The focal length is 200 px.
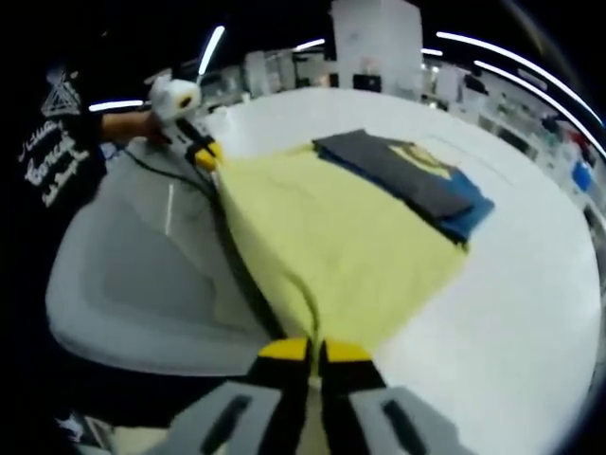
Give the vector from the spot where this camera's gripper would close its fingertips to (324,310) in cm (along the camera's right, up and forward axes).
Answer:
(-0.2, 1.1, 0.8)

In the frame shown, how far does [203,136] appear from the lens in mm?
261

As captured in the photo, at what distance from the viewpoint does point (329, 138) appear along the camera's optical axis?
36.6 cm

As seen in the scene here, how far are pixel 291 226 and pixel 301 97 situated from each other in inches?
49.97

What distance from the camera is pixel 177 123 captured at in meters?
0.23

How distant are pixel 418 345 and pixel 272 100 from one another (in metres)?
1.52

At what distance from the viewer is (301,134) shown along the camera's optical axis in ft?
1.52

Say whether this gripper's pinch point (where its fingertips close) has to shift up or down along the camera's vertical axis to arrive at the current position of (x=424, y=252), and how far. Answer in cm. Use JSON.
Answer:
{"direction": "up", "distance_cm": 5.0}

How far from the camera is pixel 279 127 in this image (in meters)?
0.53

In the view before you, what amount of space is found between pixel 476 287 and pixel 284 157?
1.136 ft

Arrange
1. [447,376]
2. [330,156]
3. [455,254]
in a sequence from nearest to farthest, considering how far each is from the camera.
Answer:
[447,376], [455,254], [330,156]

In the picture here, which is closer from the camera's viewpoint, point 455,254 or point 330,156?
point 455,254

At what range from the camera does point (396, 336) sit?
0.14 metres

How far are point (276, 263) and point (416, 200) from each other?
0.20 metres

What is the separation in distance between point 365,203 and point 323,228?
0.07m

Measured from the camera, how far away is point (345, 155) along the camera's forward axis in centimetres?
31.7

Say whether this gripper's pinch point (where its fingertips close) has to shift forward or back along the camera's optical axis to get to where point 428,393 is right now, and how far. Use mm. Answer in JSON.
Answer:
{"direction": "back", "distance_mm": 23}

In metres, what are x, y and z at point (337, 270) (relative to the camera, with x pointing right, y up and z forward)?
(0.021, -0.020, 0.164)

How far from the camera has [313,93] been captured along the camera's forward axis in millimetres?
1132

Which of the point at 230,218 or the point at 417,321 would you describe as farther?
the point at 230,218

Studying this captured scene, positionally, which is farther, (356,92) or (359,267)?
(356,92)

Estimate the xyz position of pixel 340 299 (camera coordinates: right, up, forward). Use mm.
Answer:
(21, -39, 144)

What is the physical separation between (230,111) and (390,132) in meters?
1.18

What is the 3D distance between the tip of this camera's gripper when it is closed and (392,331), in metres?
0.05

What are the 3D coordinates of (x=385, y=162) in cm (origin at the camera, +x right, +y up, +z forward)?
(12.8, 14.5, 30.5)

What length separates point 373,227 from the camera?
0.665 feet

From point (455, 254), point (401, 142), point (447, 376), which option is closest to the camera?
point (447, 376)
